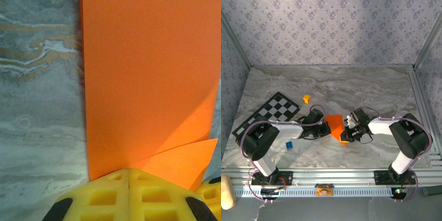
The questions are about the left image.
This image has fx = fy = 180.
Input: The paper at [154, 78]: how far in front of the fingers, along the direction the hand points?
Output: 0.02 metres
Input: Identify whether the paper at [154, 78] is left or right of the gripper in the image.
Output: Right
